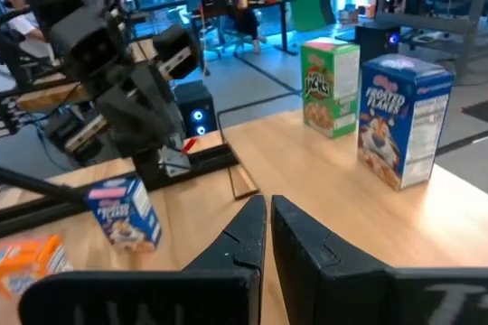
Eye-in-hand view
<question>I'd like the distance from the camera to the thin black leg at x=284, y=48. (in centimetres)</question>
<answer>460.8 centimetres from the camera.</answer>
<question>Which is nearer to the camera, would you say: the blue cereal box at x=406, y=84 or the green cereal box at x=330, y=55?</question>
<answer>Looks like the blue cereal box.</answer>
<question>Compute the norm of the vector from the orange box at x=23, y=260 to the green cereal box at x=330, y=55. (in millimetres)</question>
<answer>Somewhere around 434 millimetres.</answer>
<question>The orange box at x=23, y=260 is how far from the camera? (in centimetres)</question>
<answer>33.5 centimetres.</answer>
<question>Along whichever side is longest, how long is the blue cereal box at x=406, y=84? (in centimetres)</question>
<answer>Maybe 12.7 centimetres.</answer>
